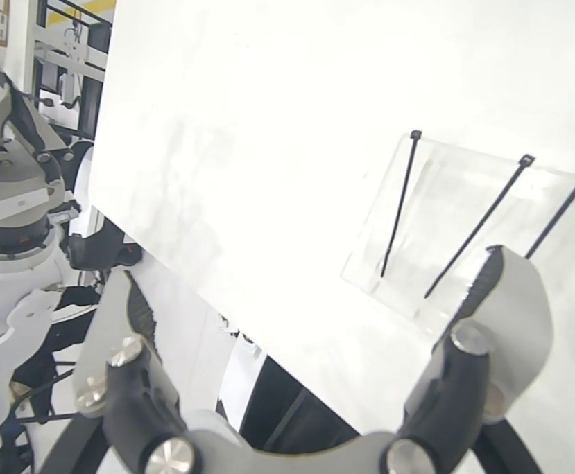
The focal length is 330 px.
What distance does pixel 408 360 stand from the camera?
201mm

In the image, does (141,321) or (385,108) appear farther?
(385,108)

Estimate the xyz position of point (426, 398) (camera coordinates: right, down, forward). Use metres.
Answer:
(0.031, 0.036, 0.065)

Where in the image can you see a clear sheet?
(454, 177)

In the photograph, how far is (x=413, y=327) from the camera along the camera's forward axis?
20.1cm

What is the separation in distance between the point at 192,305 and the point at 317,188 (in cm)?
146.3

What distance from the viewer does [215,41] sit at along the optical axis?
1.200 ft

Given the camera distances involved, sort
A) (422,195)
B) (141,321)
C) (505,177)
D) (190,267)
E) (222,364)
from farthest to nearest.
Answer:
(222,364)
(190,267)
(422,195)
(505,177)
(141,321)

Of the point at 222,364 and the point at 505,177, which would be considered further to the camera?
the point at 222,364

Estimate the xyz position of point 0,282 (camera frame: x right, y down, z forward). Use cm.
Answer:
(-27.8, 4.5, 31.2)

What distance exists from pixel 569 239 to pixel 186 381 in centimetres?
176.6

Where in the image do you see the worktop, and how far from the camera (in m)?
(304,77), 0.279 m

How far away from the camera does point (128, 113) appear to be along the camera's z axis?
51.0 centimetres

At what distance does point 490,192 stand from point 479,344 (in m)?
0.142

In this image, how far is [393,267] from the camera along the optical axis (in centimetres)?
21.4

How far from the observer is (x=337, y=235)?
0.245 meters

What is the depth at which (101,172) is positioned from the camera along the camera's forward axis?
572mm

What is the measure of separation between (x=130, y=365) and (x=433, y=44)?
246mm

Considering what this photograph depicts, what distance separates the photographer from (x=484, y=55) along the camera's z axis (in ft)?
0.611
